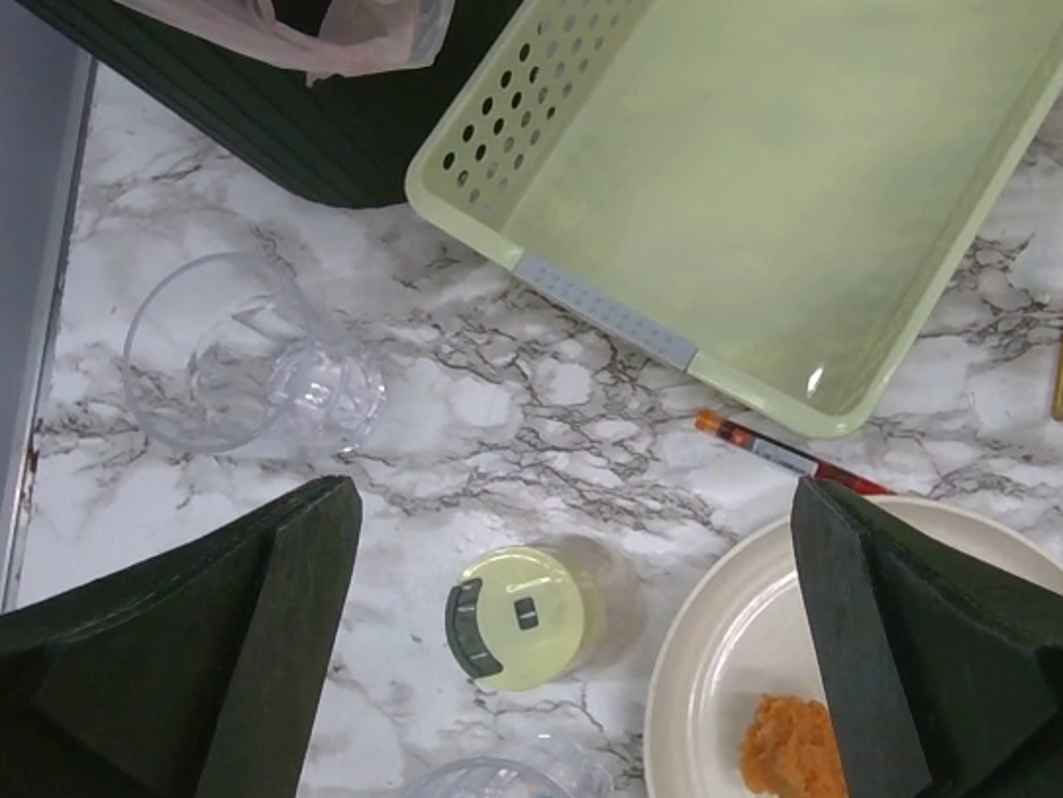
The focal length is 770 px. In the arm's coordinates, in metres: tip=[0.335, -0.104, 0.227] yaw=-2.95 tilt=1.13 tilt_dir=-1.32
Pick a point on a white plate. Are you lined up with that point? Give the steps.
White plate: pixel (740, 646)
Going straight down, the gripper lands at: (653, 556)
Offset right in the image ≈ 0.038 m
Offset up in the image ≈ -0.039 m
Image right, in the arm's axes = (cos(yaw), sin(yaw)) = (cos(-2.95), sin(-2.95)) = (-0.982, -0.190)
Image up, in the arm's axes = (-sin(yaw), cos(yaw)) = (0.190, -0.982)
Move = offset right · image right + offset up · image up = 0.038 · (-0.982, -0.190) + (-0.039) · (0.190, -0.982) = (-0.045, 0.031) m
Goal = tip + move = (0.335, -0.104) + (-0.045, 0.031) = (0.290, -0.073) m
Distance to move = √((-0.045)² + 0.031²) = 0.055 m
Lined up (within 0.02 m)? 0.055 ≥ 0.02, so no
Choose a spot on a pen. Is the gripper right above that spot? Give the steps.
Pen: pixel (712, 424)
Going straight down, the gripper lands at: (653, 556)
Offset right in the image ≈ 0.029 m
Offset up in the image ≈ 0.060 m
Image right, in the arm's axes = (cos(yaw), sin(yaw)) = (cos(-2.95), sin(-2.95)) = (-0.982, -0.190)
Image up, in the arm's axes = (-sin(yaw), cos(yaw)) = (0.190, -0.982)
Move = offset right · image right + offset up · image up = 0.029 · (-0.982, -0.190) + 0.060 · (0.190, -0.982) = (-0.017, -0.064) m
Goal = tip + move = (0.335, -0.104) + (-0.017, -0.064) = (0.318, -0.168) m
Distance to move = √((-0.017)² + (-0.064)²) = 0.066 m
Lined up (within 0.02 m)? 0.066 ≥ 0.02, so no
